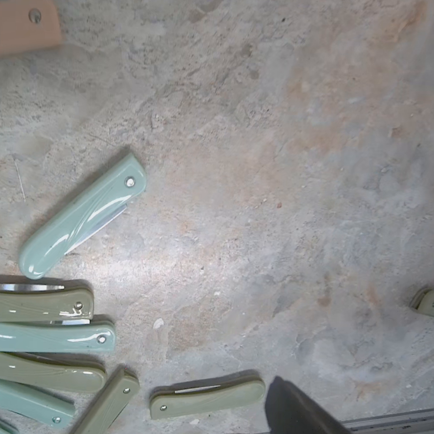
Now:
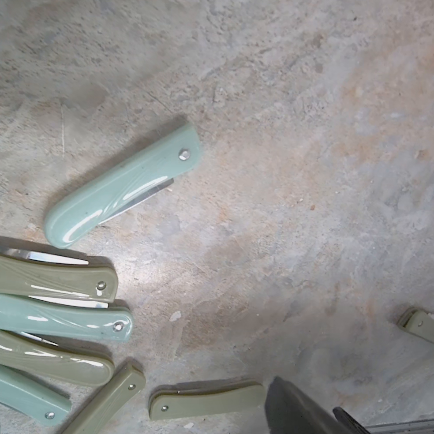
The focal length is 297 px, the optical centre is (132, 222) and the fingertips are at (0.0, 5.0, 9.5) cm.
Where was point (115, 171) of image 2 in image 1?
[70, 207]
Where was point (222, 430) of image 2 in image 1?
[230, 424]
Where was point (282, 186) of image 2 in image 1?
[240, 190]
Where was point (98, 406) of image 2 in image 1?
[98, 409]
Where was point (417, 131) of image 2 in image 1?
[384, 110]
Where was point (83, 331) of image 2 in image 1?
[71, 346]
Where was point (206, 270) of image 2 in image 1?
[179, 278]
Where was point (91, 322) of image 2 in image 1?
[76, 337]
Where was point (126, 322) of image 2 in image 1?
[109, 334]
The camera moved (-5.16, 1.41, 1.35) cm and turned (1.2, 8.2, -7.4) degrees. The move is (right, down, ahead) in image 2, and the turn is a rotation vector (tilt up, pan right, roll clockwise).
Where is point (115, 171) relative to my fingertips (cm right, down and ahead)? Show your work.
Same point in image 1: (70, 207)
Lens distortion: small
Corrected for the turn = (70, 207) rotated by (-1.2, -8.2, 7.4) degrees = (26, 202)
Parallax in x = 26 - 115 = -89 px
Pixels from centre = 26 - 132 = -106 px
Depth = (focal length · move right - pixels from centre · move ahead) / parallax = (297 · (-5.16) - (-106) · 1.35) / (-89) = (-1532.52 - (-143.1)) / (-89) = -1389.42 / (-89) = 15.6 cm
Right of the camera ≈ -0.9 cm
Down from the camera ≈ -2.5 cm
Offset = (right, down, depth) - fingertips = (-0.9, -2.5, 15.6) - (0.0, 5.0, 9.5) = (-0.9, -7.5, 6.1) cm
Would the fingertips close on that exact spot? no
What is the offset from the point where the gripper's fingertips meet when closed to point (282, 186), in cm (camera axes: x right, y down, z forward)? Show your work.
Same point in image 1: (240, 190)
Lens distortion: small
Corrected for the turn = (240, 190) rotated by (-1.2, -8.2, 7.4) degrees = (197, 208)
Parallax in x = 197 - 282 = -85 px
Pixels from centre = 197 - 132 = 65 px
Depth = (focal length · move right - pixels from centre · move ahead) / parallax = (297 · (-5.16) - 65 · 1.35) / (-85) = (-1532.52 - 87.75) / (-85) = -1620.27 / (-85) = 19.1 cm
Right of the camera = (x - centre x) · depth / focal length = (282 - 132) · 19.1 / 297 = 9.6 cm
Down from the camera = (y - centre y) · depth / focal length = (186 - 222) · 19.1 / 297 = -2.3 cm
Offset = (right, down, depth) - fingertips = (9.6, -2.3, 19.1) - (0.0, 5.0, 9.5) = (9.6, -7.3, 9.6) cm
Would the fingertips close on that exact spot? no
